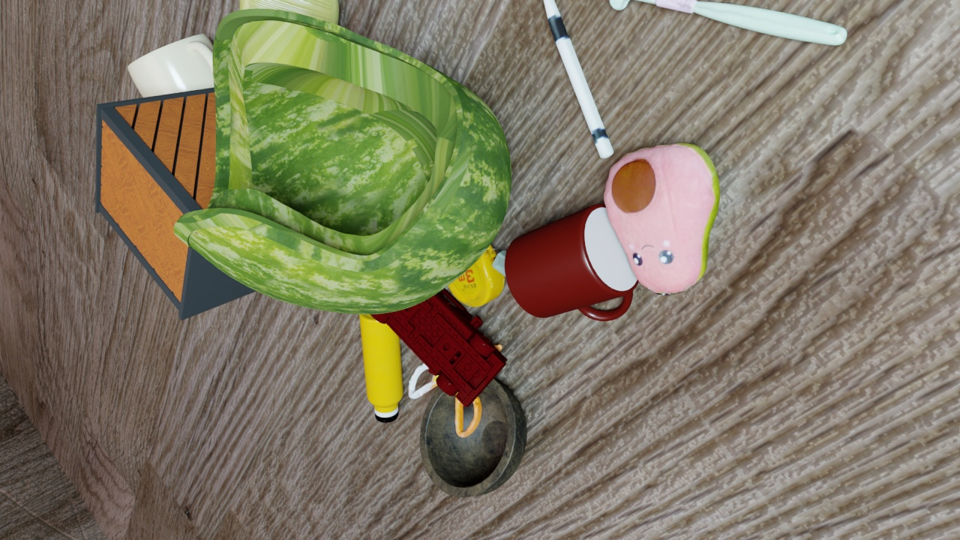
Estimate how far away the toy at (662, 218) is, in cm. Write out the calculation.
Opposite edges: (662, 145), (662, 294)
True size ≈ 10.8 cm
Size in the image = 294 - 145 = 149 px
Focal length ≈ 690 px
Distance = focal length × true size / size in the image = 690 × 10.8 / 149 = 50.0 cm
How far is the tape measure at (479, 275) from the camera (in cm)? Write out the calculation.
Opposite edges: (453, 296), (496, 254)
True size ≈ 5.7 cm
Size in the image = √((496 - 453)² + (296 - 254)²) = 60 px
Distance = focal length × true size / size in the image = 690 × 5.7 / 60 = 65.5 cm
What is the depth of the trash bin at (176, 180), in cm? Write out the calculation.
Opposite edges: (145, 98), (185, 318)
True size ≈ 23.4 cm
Size in the image = √((185 - 145)² + (318 - 98)²) = 224 px
Distance = focal length × true size / size in the image = 690 × 23.4 / 224 = 72.1 cm
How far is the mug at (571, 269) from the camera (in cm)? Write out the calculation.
Opposite edges: (514, 299), (624, 252)
True size ≈ 9.7 cm
Size in the image = √((624 - 514)² + (299 - 252)²) = 120 px
Distance = focal length × true size / size in the image = 690 × 9.7 / 120 = 55.8 cm
